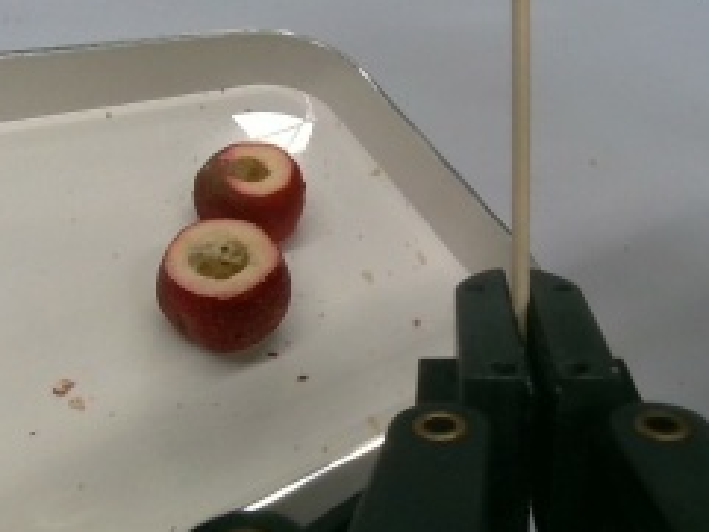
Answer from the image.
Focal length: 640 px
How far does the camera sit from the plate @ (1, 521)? The depth is 12.9 centimeters.
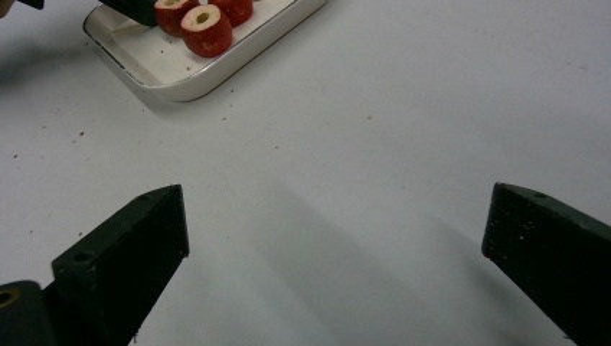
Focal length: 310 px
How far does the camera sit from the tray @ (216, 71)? The depth is 17.2 centimeters.
